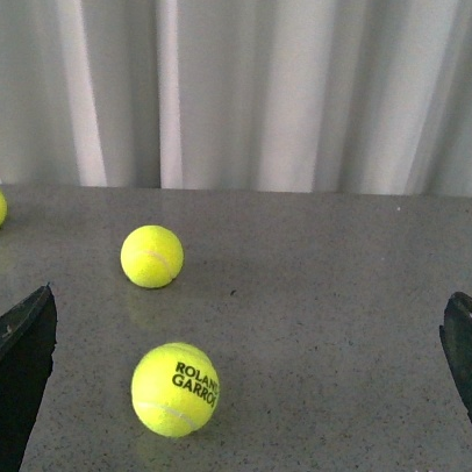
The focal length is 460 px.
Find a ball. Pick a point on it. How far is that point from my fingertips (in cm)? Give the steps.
Where the fingertips would meet: at (240, 302), depth: about 10.0 cm
Ball: at (176, 379), depth: about 33.3 cm
Forward = object depth - fingertip depth = 33.3 - 10.0 = 23.3 cm
Right of the fingertips: about -2.8 cm
Down from the fingertips: about 10.8 cm
Straight-line distance = sqrt(forward^2 + right^2 + down^2) = sqrt(23.3^2 + (-2.8)^2 + 10.8^2) = 25.8 cm
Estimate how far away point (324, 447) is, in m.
0.357
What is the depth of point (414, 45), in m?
0.613
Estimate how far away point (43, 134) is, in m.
0.711
